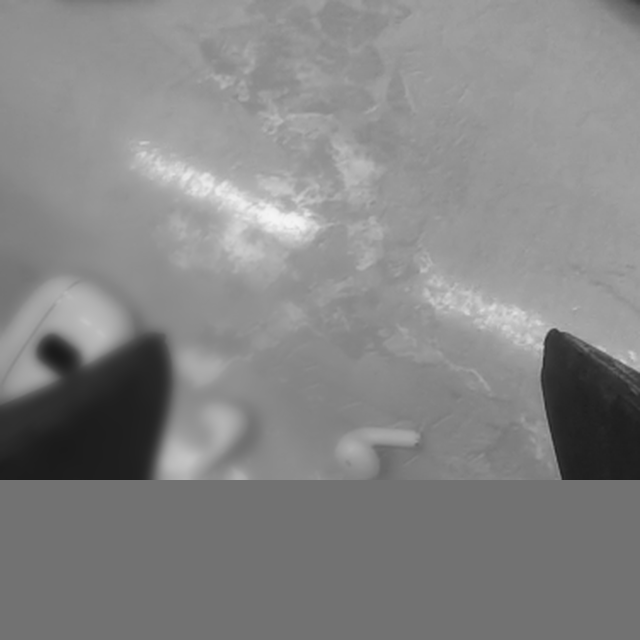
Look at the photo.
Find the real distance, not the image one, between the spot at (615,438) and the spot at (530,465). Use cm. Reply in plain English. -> Best guess: 15 cm.
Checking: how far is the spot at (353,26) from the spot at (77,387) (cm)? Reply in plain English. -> Around 22 cm, point to point.
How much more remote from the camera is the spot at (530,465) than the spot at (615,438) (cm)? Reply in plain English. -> Estimated 14 cm.
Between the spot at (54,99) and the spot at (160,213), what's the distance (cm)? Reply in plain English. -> Around 7 cm, point to point.
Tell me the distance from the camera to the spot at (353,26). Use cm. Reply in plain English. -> 29 cm, roughly.
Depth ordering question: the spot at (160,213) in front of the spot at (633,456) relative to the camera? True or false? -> False.
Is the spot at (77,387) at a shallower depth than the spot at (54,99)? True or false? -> True.
